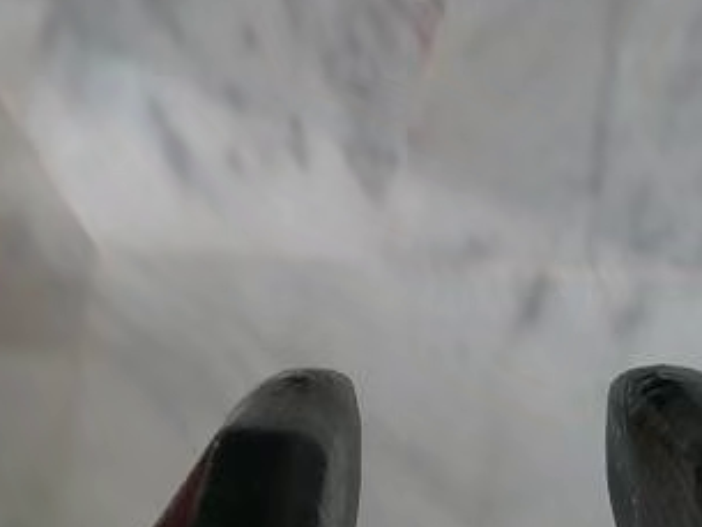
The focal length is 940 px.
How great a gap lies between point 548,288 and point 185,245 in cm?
27.9

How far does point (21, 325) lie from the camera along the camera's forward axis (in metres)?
0.76

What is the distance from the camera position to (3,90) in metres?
0.80

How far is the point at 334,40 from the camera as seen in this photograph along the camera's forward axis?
76.0 centimetres

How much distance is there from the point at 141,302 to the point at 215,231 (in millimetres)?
78

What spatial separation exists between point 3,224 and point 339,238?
27.4 cm

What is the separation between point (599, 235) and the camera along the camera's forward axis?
2.273 feet

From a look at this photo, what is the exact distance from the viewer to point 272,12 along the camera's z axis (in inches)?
30.47

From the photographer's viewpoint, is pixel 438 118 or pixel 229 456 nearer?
pixel 229 456

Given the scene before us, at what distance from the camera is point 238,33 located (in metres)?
0.77

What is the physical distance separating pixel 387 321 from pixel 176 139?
0.22 metres

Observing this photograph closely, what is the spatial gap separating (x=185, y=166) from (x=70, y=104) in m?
0.12

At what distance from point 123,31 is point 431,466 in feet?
1.41

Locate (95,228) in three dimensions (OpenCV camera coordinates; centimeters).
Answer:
(-19.9, -2.5, 75.5)

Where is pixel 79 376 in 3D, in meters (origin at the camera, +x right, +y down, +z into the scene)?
(-0.208, 0.088, 0.735)

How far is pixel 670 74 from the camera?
71.6 cm

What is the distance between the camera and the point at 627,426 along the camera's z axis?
91 millimetres

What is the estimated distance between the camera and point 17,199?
0.78m

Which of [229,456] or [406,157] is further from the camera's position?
[406,157]

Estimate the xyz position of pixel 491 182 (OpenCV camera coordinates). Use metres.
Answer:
(0.106, -0.060, 0.714)
